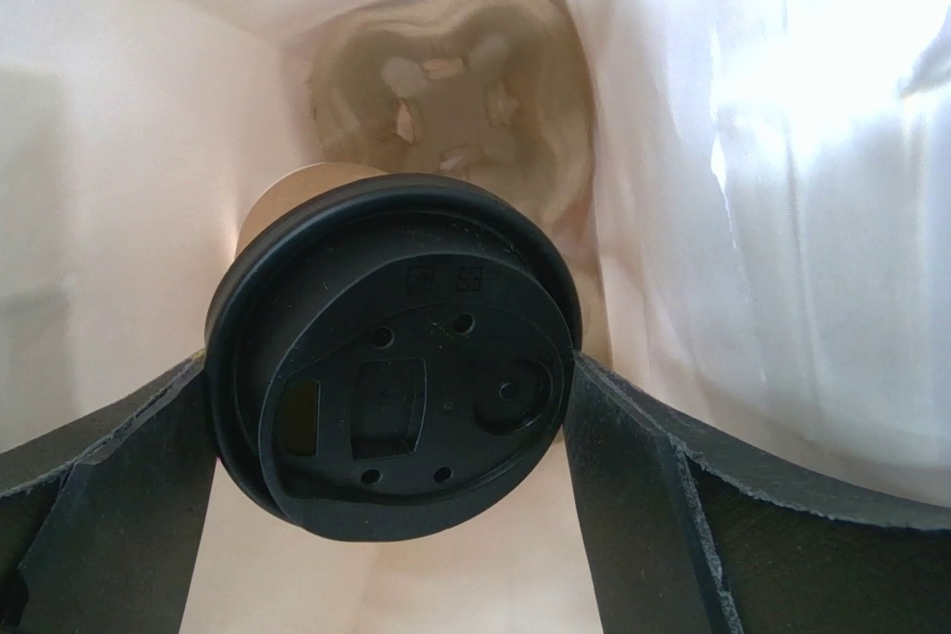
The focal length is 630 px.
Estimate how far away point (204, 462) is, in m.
0.129
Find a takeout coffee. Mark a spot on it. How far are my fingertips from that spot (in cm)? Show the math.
Where the fingertips would meet: at (395, 373), depth ≈ 14.9 cm
Takeout coffee: at (396, 374), depth ≈ 12.4 cm
Ahead = object depth − fingertip depth = 12.4 − 14.9 = -2.5 cm
Right of the fingertips ≈ 0.0 cm
Down from the fingertips ≈ -0.3 cm
Straight-line distance = √(ahead² + right² + down²) = √((-2.5)² + 0.0² + (-0.3)²) = 2.5 cm
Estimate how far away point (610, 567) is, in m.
0.114
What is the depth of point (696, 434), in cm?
9.7
